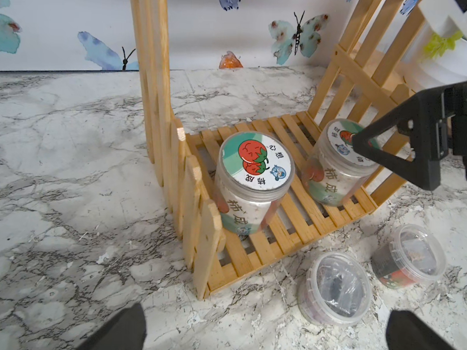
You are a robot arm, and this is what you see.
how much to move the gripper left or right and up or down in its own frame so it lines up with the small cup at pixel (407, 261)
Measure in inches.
Right by 6.6in / down by 5.4in.
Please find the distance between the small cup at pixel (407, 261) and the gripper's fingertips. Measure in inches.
10.7in.
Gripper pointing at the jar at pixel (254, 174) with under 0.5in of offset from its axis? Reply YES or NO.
NO.
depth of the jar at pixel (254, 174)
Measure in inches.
10.4in.
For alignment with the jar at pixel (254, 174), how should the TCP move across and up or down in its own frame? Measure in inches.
Left by 0.4in / down by 1.3in.
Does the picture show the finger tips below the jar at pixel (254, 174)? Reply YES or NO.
YES.
